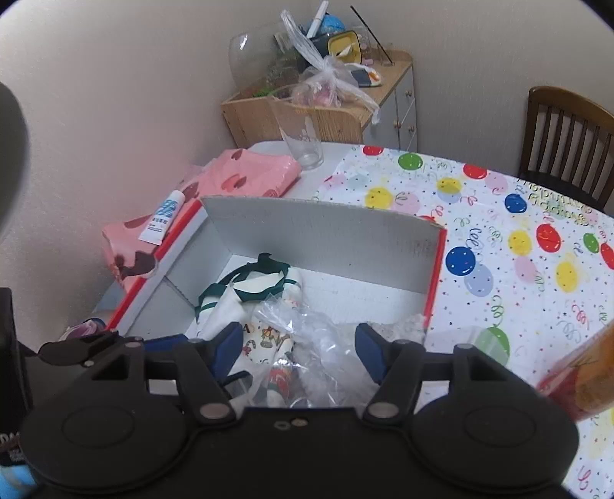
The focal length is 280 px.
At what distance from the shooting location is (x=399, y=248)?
10.38 inches

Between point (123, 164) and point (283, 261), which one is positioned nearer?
point (283, 261)

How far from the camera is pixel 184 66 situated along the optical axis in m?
0.496

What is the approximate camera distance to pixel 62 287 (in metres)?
0.404

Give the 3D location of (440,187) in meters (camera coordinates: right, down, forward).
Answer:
(0.214, -0.113, 0.392)

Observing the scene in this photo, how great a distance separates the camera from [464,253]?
0.317 metres

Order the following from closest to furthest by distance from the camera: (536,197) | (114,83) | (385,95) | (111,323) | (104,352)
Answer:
1. (104,352)
2. (111,323)
3. (536,197)
4. (114,83)
5. (385,95)

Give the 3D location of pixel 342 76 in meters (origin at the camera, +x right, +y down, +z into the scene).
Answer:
(0.093, -0.416, 0.543)

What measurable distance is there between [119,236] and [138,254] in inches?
2.46

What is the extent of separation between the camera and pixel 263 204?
11.89 inches

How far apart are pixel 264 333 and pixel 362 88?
2.114 feet

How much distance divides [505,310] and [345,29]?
1013 mm

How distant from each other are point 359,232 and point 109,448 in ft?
0.860

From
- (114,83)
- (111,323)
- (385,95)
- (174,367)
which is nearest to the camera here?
(174,367)

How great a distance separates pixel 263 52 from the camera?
54.3cm

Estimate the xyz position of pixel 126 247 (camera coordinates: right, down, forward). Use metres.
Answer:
(-0.311, -0.025, 0.442)

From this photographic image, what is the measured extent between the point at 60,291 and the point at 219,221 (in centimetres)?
37.6

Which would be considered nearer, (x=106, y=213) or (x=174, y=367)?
(x=174, y=367)

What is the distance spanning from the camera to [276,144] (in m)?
0.593

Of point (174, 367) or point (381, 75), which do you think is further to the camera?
point (381, 75)

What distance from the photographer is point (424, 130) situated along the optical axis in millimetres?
998

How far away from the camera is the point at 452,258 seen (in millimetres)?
317

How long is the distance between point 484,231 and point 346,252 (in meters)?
0.202
